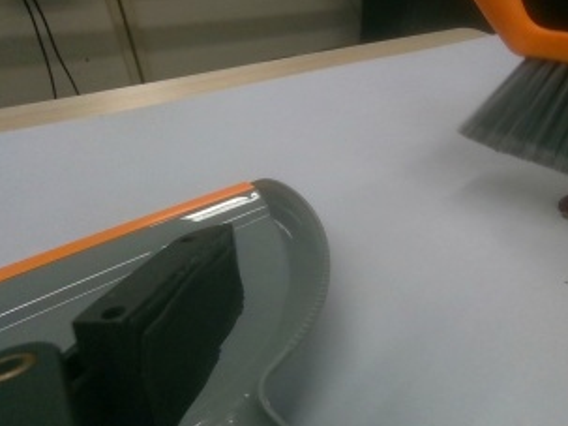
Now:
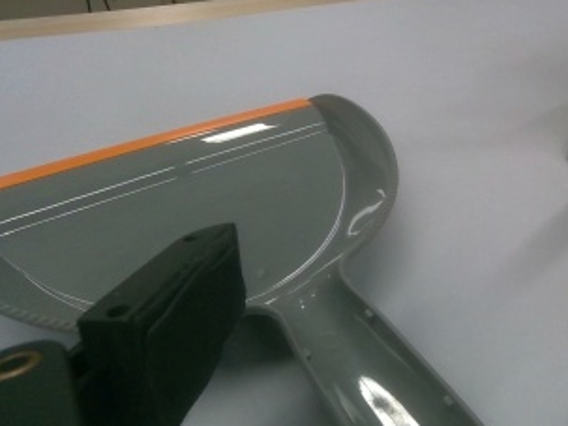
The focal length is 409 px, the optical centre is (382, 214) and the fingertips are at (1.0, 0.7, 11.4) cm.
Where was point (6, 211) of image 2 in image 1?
out of view
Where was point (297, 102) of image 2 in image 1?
[241, 186]
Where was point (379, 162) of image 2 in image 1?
[314, 249]
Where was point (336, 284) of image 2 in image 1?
[254, 408]
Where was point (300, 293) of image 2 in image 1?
[217, 419]
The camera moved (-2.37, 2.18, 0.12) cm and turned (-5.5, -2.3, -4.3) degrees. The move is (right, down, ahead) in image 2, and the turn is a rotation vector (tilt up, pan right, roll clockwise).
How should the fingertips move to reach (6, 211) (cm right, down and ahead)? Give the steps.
In image 1: out of view, so can't triangulate
Estimated depth: about 17.4 cm
Right of the camera: about -16.2 cm
Down from the camera: about -0.1 cm
From the fingertips = (right, down, depth) - fingertips = (-16.2, -0.1, 17.4) - (1.0, 0.7, 11.4) = (-17.2, -0.8, 6.0) cm
Would closing now pinch that exact spot? no
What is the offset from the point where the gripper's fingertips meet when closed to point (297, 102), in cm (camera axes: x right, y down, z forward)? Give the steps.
In image 1: (241, 186)
Lens distortion: small
Without the rotation = (241, 186) rotated by (5.5, 2.3, 4.3) degrees = (261, 137)
Disparity in x = 261 - 297 = -36 px
Pixels from centre = 261 - 382 = -121 px
Depth = (focal length * move right - pixels from centre * move ahead) / disparity = (409 * (-2.37) - (-121) * 0.12) / (-36) = (-969.33 - (-14.52)) / (-36) = -954.81 / (-36) = 26.5 cm
Right of the camera = (x - centre x) * depth / focal length = (297 - 382) * 26.5 / 409 = -5.5 cm
Down from the camera = (y - centre y) * depth / focal length = (102 - 214) * 26.5 / 409 = -7.3 cm
From the fingertips = (right, down, depth) - fingertips = (-5.5, -7.3, 26.5) - (1.0, 0.7, 11.4) = (-6.5, -8.0, 15.1) cm
Would closing now pinch that exact spot? no
